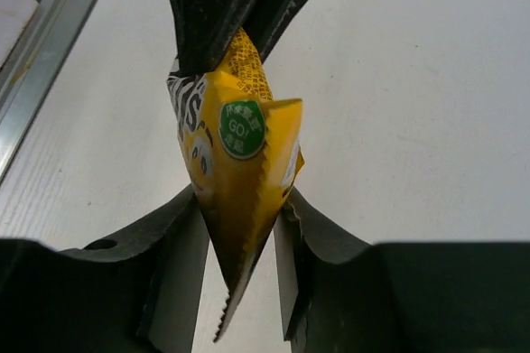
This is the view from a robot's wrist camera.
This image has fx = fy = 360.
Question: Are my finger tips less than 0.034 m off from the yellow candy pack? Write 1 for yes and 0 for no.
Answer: 0

